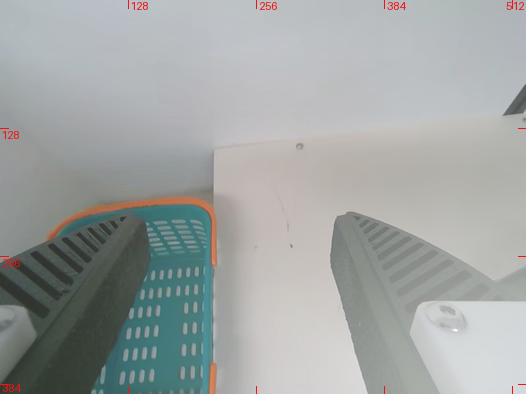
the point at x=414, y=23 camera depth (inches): 17.7
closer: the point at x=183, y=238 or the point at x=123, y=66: point at x=123, y=66
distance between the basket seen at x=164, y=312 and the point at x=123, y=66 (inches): 16.9
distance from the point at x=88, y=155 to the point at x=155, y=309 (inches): 12.7
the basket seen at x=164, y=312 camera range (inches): 23.4
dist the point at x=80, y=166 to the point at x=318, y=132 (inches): 19.0
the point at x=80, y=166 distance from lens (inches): 25.5
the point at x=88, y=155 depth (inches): 24.6
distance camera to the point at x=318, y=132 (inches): 24.2
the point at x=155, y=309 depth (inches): 23.5
